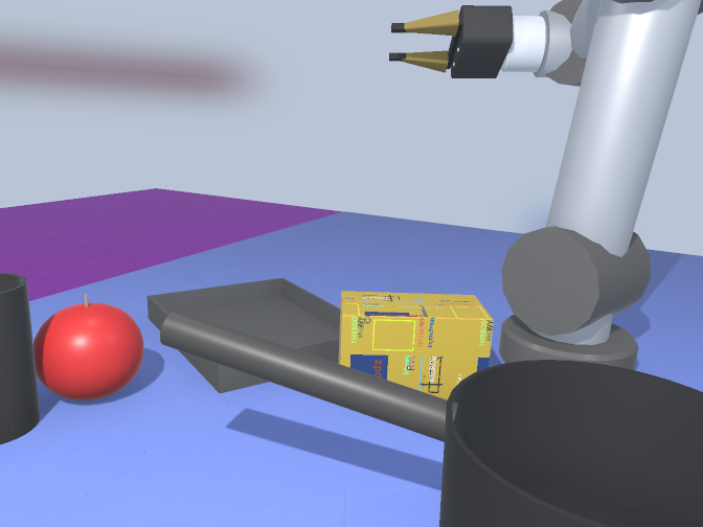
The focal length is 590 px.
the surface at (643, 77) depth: 0.490 m
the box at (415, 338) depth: 0.498 m
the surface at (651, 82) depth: 0.491 m
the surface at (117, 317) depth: 0.491 m
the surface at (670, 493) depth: 0.358 m
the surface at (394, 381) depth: 0.507 m
